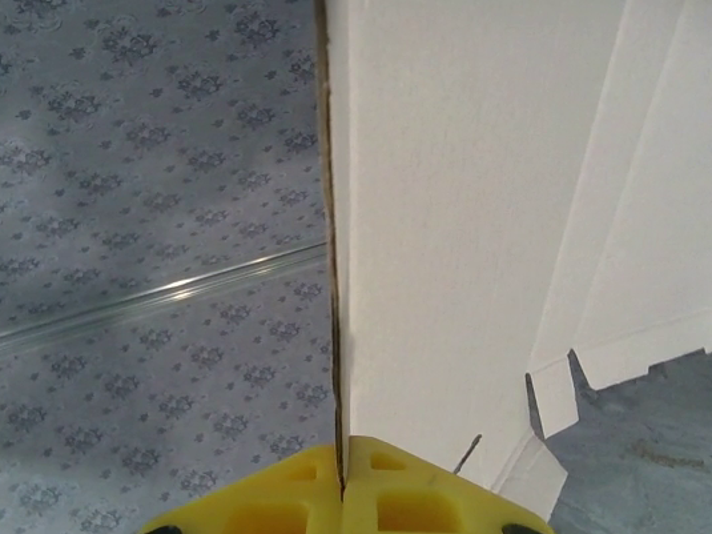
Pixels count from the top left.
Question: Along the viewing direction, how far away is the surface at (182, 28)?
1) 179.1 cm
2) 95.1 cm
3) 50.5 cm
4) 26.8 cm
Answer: 3)

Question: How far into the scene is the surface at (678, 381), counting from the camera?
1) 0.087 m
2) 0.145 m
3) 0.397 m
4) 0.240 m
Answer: 3)

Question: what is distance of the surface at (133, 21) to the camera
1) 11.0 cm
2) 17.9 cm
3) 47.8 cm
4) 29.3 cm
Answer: 3)

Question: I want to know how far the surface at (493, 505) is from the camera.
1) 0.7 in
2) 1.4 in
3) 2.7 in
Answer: 3)

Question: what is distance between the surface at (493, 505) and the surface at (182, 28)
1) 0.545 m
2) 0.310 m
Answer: 1)

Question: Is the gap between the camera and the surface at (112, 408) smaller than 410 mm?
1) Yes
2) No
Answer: 2)

